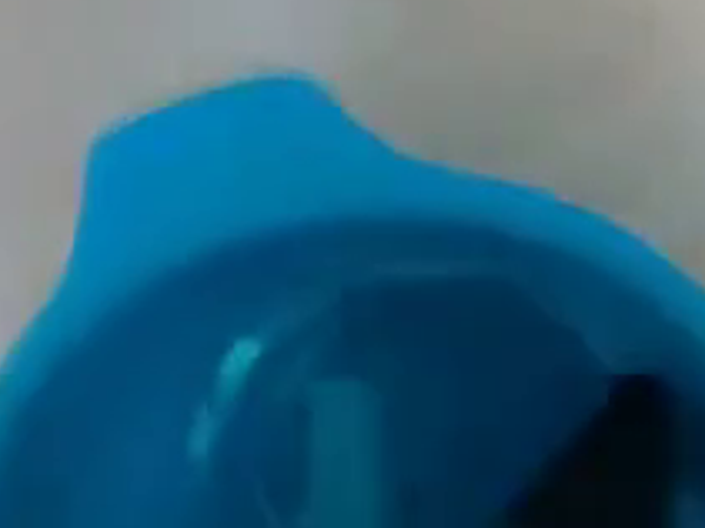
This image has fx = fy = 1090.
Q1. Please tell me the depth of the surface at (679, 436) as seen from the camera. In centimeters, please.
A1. Around 8.8cm.

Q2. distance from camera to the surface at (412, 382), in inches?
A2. Around 3.9in.

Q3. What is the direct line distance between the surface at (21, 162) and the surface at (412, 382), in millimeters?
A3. Around 41mm.

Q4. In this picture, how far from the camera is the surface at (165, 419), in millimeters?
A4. Around 99mm.

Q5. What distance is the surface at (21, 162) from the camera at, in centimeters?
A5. Around 10.8cm.

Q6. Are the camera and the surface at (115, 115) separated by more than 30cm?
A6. No.

